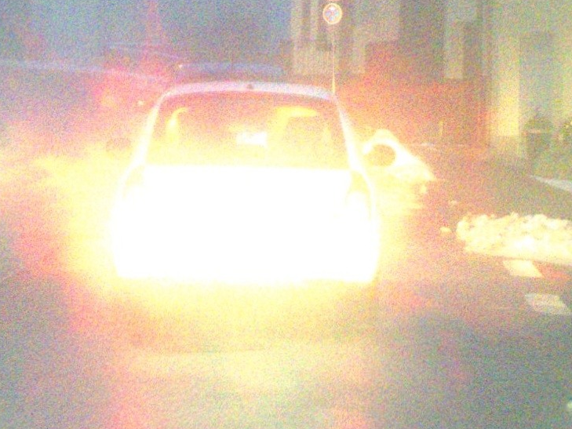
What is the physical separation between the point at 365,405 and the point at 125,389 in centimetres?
117

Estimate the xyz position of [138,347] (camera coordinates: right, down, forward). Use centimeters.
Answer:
(-83, 74, 1507)

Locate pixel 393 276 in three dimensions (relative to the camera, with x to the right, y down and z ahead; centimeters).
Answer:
(60, 35, 1518)

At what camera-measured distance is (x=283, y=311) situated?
15.1 m

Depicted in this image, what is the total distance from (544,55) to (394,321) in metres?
31.0

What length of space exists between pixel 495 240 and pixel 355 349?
8368mm

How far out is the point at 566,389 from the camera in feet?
42.5

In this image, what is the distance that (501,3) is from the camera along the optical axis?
4629cm

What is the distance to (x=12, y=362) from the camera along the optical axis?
45.7 ft

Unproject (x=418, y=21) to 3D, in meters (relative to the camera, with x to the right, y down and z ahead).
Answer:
(2.78, -4.03, 56.51)

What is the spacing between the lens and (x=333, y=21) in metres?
56.6

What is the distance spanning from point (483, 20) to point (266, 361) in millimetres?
34647

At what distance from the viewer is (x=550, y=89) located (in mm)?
46042

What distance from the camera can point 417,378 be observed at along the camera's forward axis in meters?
13.2

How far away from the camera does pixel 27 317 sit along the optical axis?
16.2 meters

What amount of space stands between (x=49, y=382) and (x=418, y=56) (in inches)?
1727

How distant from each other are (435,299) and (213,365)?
3420 mm

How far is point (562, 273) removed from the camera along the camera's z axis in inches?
868
